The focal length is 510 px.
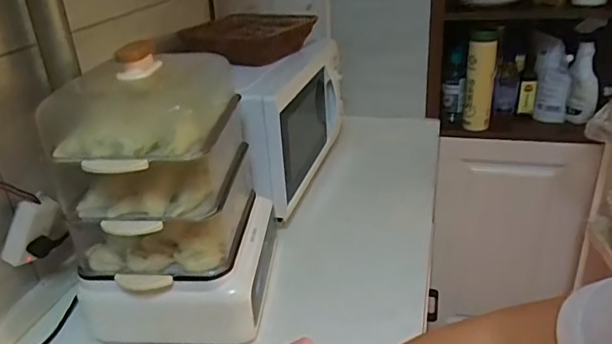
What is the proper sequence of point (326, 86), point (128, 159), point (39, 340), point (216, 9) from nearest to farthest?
point (128, 159) < point (39, 340) < point (326, 86) < point (216, 9)

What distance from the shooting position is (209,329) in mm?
731

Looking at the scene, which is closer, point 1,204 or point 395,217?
point 1,204

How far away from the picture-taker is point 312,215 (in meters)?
1.407

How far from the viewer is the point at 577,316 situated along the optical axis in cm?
28.1

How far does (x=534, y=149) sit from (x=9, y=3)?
1.239m

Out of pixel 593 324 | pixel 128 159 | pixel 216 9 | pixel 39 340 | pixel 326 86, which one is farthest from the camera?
pixel 216 9

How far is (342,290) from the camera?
162.4cm

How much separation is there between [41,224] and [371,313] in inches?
47.12

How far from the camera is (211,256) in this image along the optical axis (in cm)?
72.2

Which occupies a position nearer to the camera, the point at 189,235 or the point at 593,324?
the point at 593,324

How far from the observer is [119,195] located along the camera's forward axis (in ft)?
2.229

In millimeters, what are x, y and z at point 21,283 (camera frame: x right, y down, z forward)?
(-450, 176, 799)

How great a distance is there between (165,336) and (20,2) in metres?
0.534

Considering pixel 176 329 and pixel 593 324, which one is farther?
pixel 176 329

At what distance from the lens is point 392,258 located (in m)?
1.617

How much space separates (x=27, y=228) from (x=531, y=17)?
1.163m

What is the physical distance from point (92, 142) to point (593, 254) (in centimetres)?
124.3

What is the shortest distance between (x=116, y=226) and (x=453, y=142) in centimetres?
103.4

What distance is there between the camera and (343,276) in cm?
159.1

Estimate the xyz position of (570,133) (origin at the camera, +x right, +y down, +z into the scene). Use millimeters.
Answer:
(686, -100, 1350)

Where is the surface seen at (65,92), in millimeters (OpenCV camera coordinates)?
(-287, -96, 606)

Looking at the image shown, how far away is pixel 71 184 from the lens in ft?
2.179
